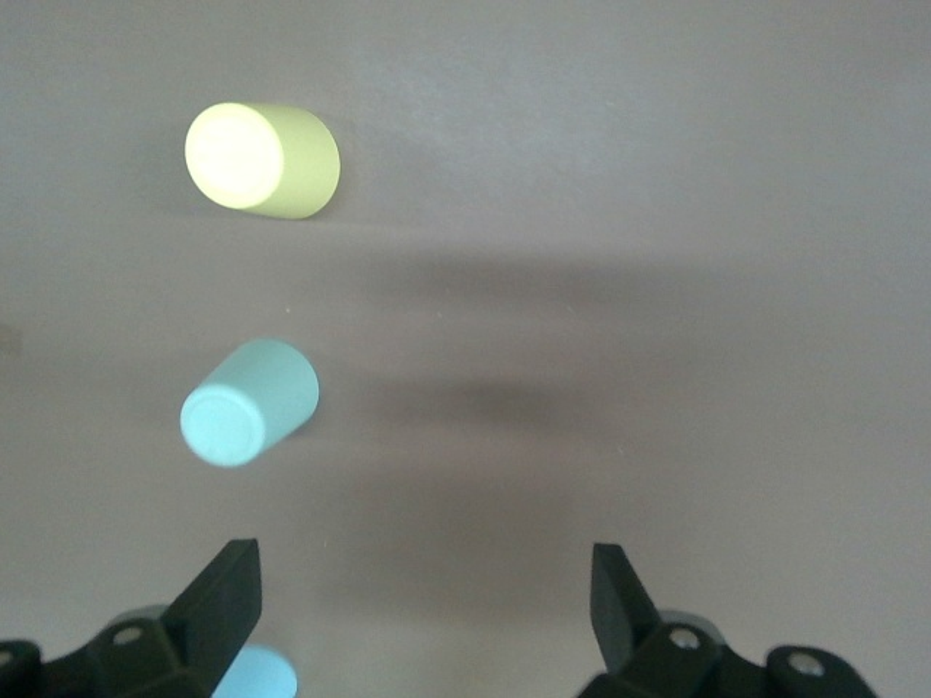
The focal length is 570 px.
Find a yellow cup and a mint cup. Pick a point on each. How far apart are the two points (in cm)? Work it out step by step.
Yellow cup: at (259, 159), depth ~ 31.2 cm
Mint cup: at (259, 393), depth ~ 36.2 cm
Gap in the image plane ~ 13.5 cm
Depth gap = 36.2 - 31.2 = 5.0 cm
Distance = sqrt(gap in the image plane**2 + depth gap**2) = sqrt(13.5**2 + 5.0**2) = 14.4 cm
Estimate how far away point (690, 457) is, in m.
0.429
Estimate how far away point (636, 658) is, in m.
0.102
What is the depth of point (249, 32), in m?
0.370
